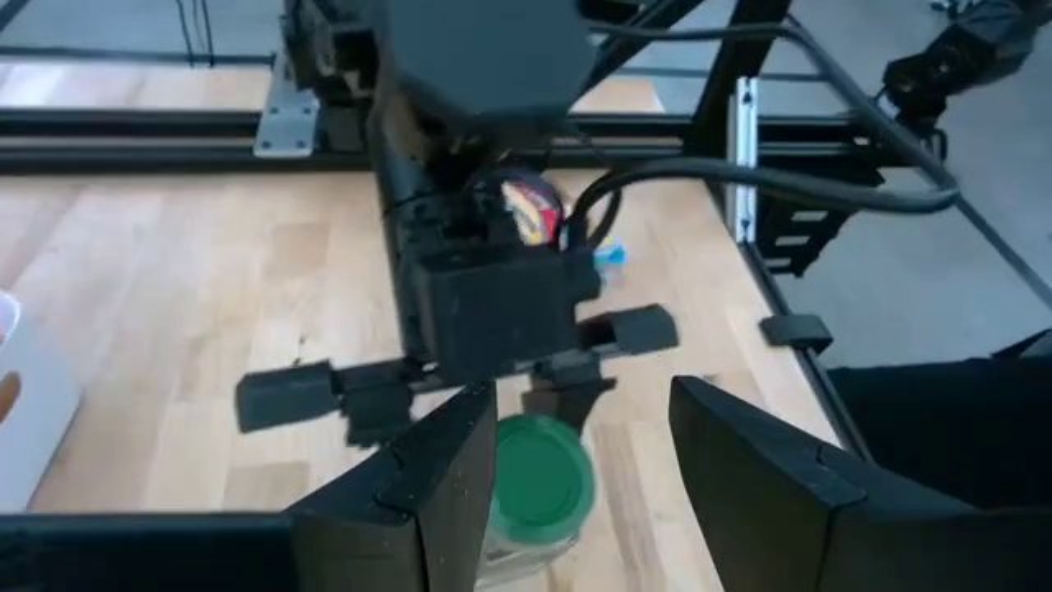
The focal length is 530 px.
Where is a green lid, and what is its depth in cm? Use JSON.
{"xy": [546, 479], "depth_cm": 17.8}
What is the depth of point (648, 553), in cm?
32.7
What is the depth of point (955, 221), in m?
1.972
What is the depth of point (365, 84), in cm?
22.3
